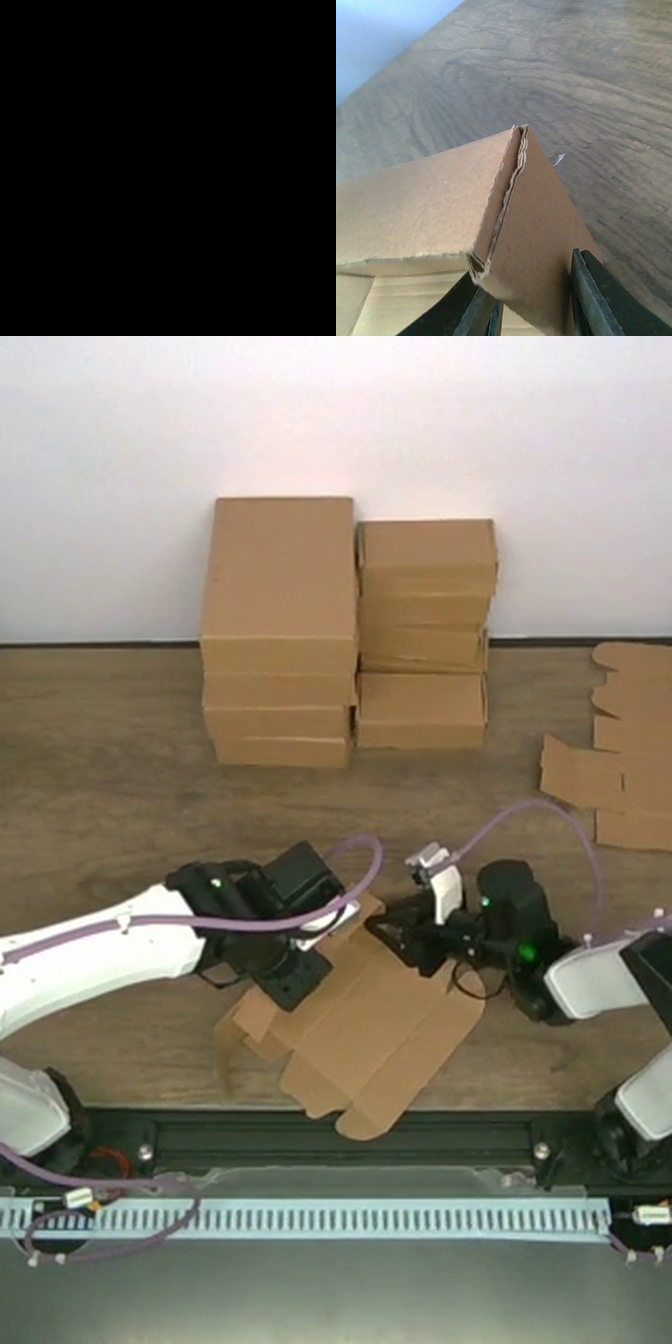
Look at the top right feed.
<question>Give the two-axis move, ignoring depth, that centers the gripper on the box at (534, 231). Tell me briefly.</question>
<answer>Move 0.1 cm left and 2.0 cm up.</answer>
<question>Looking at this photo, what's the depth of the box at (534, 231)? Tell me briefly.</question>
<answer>Roughly 8.2 cm from the viewpoint.</answer>
